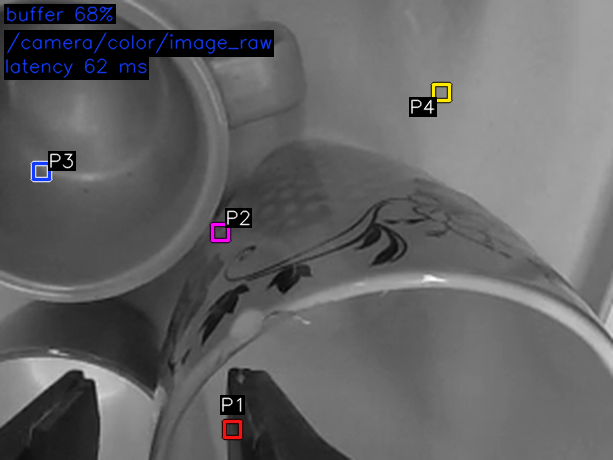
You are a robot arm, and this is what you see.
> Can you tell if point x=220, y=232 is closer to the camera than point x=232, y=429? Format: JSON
{"answer": false}
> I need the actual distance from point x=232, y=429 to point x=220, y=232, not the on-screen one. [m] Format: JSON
{"answer_m": 0.064}
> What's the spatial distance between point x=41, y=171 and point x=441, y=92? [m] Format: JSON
{"answer_m": 0.103}
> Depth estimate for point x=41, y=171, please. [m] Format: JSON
{"answer_m": 0.204}
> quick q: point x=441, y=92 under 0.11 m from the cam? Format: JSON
{"answer": false}
